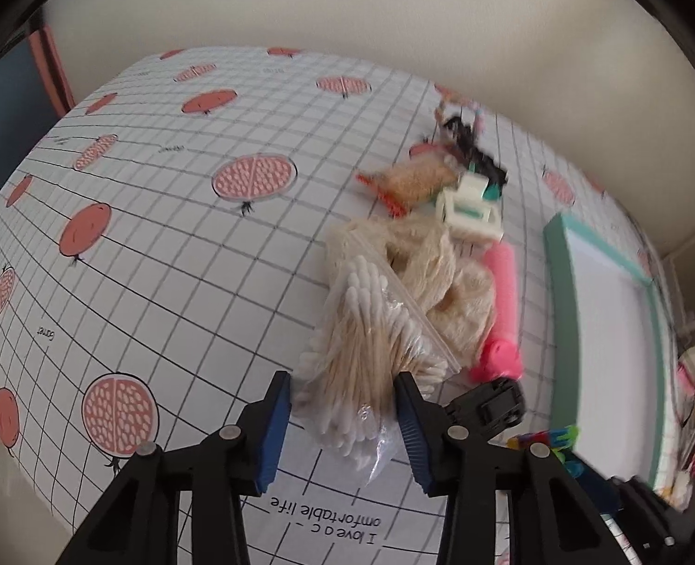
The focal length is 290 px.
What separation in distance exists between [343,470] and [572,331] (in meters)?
0.197

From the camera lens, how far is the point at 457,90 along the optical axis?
0.384 meters

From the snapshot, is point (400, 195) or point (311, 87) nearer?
point (400, 195)

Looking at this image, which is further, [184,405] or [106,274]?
[106,274]

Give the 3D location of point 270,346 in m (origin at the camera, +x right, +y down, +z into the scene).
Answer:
(-0.046, 0.038, 0.162)

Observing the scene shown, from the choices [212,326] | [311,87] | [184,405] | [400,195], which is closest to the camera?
[184,405]

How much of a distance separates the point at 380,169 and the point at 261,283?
0.484 ft

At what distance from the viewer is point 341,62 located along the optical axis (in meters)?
0.353

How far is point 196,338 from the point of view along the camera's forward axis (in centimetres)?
15.7

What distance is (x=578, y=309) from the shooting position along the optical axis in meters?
0.172

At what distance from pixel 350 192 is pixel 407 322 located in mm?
139

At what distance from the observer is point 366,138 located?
0.260 meters

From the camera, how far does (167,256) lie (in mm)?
178

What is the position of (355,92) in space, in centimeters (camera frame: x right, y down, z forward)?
(1.2, -24.3, 30.6)

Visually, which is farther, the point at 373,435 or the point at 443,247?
the point at 443,247

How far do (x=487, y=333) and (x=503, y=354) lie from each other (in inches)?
0.65

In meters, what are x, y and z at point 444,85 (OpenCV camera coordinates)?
(0.168, -0.343, 0.386)

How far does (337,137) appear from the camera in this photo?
0.255 meters

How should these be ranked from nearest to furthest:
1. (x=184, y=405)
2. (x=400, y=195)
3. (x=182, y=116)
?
1. (x=184, y=405)
2. (x=400, y=195)
3. (x=182, y=116)

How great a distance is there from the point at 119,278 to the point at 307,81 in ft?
1.064

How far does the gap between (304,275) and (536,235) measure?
0.762ft

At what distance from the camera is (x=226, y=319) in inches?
6.51

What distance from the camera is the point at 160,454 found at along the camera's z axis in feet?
0.186
